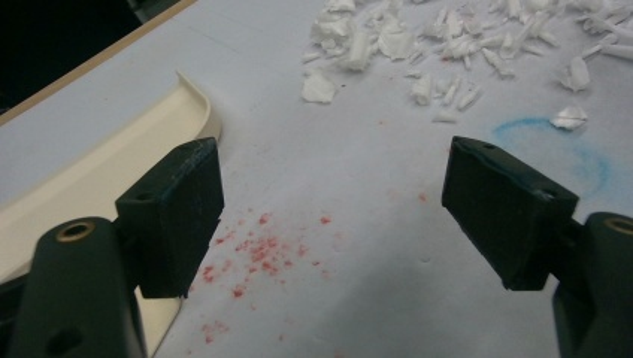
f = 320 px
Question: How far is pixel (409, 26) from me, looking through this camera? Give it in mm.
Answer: Estimated at 225 millimeters.

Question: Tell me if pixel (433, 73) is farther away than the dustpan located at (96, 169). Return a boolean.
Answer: False

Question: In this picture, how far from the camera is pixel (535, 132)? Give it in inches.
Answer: 5.9 inches from the camera.

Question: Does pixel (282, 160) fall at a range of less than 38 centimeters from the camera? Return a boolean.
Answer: True

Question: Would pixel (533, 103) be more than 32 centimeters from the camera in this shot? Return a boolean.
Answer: False

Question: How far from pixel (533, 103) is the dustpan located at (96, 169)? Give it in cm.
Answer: Roughly 27.4 centimeters in a straight line.

